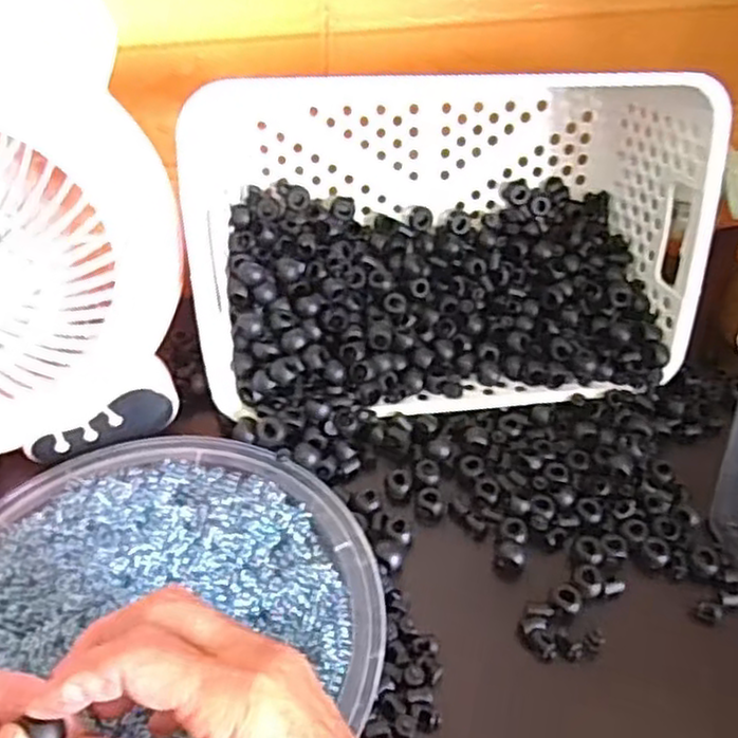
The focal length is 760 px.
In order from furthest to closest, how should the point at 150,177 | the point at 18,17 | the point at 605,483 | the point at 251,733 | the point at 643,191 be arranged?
the point at 643,191, the point at 605,483, the point at 150,177, the point at 18,17, the point at 251,733

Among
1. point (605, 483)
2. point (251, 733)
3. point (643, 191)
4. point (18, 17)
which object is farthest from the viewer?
point (643, 191)

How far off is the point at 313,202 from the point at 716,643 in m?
0.371

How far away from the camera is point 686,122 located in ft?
1.484

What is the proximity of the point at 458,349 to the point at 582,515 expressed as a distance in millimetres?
141

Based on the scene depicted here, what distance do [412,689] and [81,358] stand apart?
263 millimetres

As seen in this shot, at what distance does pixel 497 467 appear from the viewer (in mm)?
471

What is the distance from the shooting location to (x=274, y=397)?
0.476m

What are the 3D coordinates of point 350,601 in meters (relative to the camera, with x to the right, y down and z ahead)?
(-0.010, 0.123, 0.404)

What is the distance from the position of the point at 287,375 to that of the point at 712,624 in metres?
0.283

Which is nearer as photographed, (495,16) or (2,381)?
(2,381)

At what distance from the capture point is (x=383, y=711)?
369mm

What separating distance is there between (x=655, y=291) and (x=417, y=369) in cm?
17.4

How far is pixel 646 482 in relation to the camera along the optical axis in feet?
1.501

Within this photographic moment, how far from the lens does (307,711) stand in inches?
10.43

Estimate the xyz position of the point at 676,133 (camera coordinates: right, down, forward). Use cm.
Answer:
(19.4, -14.8, 46.6)

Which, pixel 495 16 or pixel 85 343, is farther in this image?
pixel 495 16

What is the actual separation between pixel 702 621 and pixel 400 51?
1.320ft

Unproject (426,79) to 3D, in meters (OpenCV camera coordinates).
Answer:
(0.039, -0.194, 0.503)

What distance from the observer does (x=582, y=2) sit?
51.4 centimetres

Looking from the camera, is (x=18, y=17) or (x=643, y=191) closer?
(x=18, y=17)

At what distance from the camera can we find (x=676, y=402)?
1.636 ft

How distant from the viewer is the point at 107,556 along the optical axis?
0.407 metres
